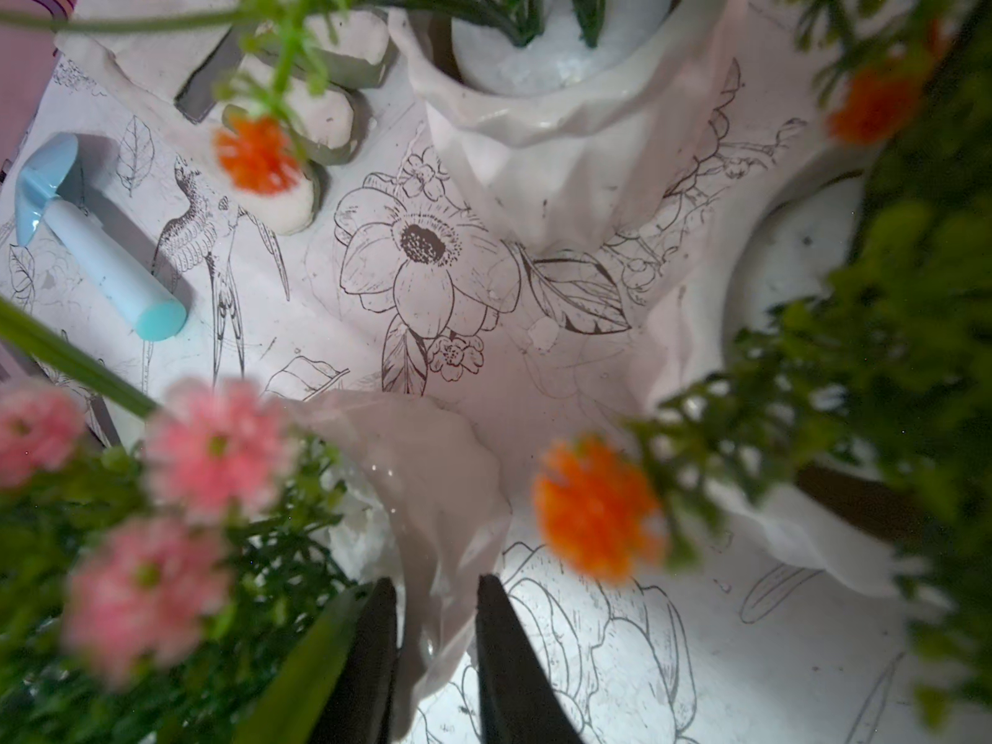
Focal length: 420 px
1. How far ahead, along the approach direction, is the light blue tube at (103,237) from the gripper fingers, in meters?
about 0.175 meters
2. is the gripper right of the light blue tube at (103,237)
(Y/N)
Y
